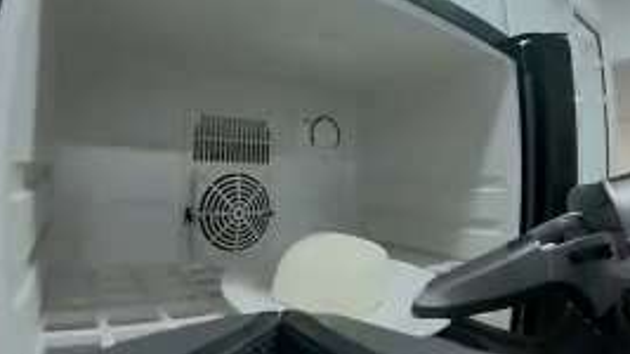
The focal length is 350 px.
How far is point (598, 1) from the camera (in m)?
2.419
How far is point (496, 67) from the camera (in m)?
0.285
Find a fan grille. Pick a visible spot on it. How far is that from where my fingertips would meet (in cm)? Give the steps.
Where the fingertips would meet: pixel (303, 304), depth: about 11.0 cm
Fan grille: pixel (237, 211), depth: about 34.8 cm
Forward = object depth - fingertip depth = 34.8 - 11.0 = 23.8 cm
Right of the fingertips: about -4.9 cm
Down from the fingertips: about 1.6 cm
Total distance = sqrt(forward^2 + right^2 + down^2) = sqrt(23.8^2 + (-4.9)^2 + 1.6^2) = 24.4 cm
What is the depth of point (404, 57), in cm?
28.1
